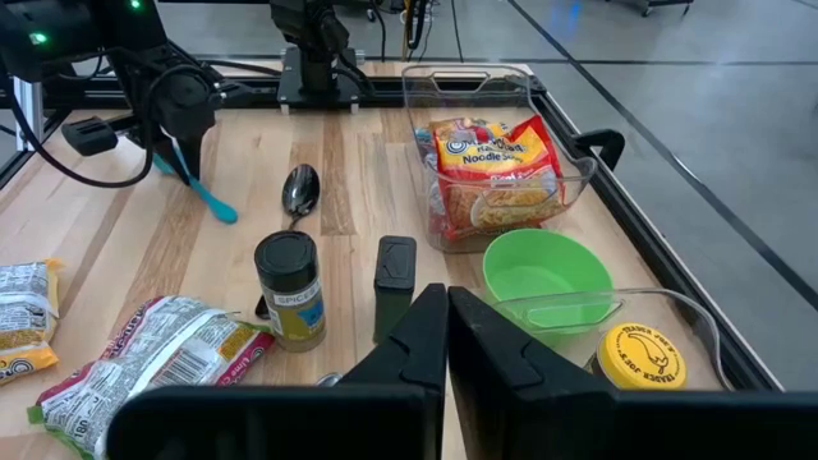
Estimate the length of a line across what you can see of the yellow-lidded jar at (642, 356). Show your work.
Real span ≈ 4.9 cm
Endpoints: (596, 356), (680, 356)
Span in pixels = 680 − 596 = 84 px
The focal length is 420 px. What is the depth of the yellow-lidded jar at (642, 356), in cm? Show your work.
Distance = focal length × real span / span in pixels = 420 × 4.9 / 84 = 24.5 cm
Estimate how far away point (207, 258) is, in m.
0.424
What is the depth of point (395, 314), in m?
0.333
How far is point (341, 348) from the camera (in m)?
0.363
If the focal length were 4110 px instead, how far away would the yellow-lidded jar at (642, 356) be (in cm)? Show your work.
Distance = focal length × real span / span in pixels = 4110 × 4.9 / 84 = 239.8 cm
